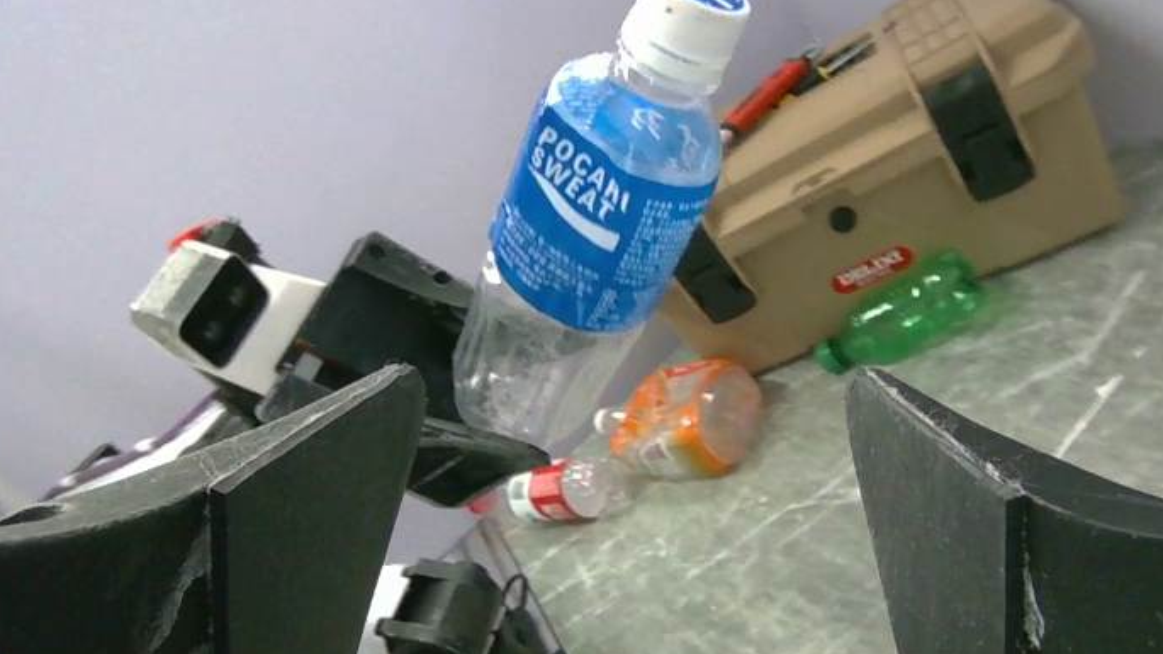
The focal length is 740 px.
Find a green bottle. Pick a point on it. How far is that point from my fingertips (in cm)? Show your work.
Where the fingertips would meet: at (635, 383), depth ≈ 14.9 cm
Green bottle: at (917, 310), depth ≈ 63.8 cm
Ahead = object depth - fingertip depth = 63.8 - 14.9 = 48.9 cm
Right of the fingertips ≈ 22.6 cm
Down from the fingertips ≈ -0.2 cm
Straight-line distance = sqrt(ahead^2 + right^2 + down^2) = sqrt(48.9^2 + 22.6^2 + (-0.2)^2) = 53.9 cm
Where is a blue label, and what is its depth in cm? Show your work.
Location: (593, 226)
Edge pixels: (505, 191), (673, 270)
Span in the image = sqrt((673 - 505)^2 + (270 - 191)^2) = 186 px
Actual span ≈ 5.9 cm
Depth = focal length * actual span / span in the image = 740 * 5.9 / 186 = 23.5 cm
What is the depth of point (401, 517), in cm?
85.1
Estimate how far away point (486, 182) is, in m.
0.832
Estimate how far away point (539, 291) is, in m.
0.248
